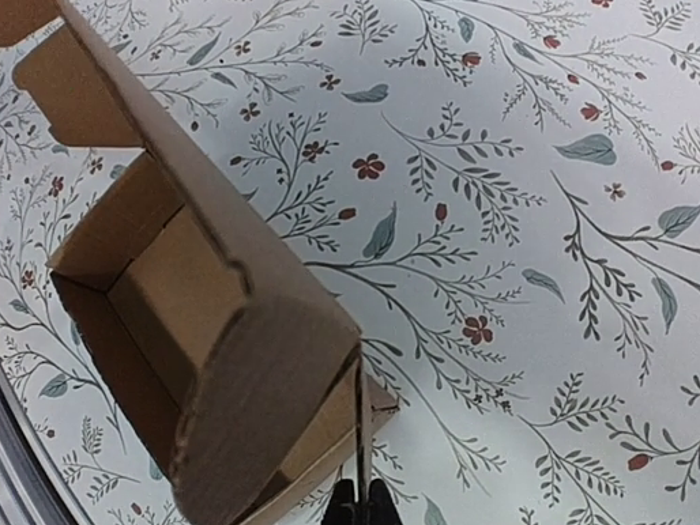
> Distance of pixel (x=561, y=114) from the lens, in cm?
I'd estimate 23.0 cm.
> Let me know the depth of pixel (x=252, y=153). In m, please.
0.273 m from the camera.
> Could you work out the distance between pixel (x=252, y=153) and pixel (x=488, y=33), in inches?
Around 6.5 in.
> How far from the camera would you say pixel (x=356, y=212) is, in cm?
It's about 24.4 cm away.
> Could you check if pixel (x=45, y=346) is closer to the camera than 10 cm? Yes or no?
No.
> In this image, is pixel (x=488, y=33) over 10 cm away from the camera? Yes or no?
Yes.
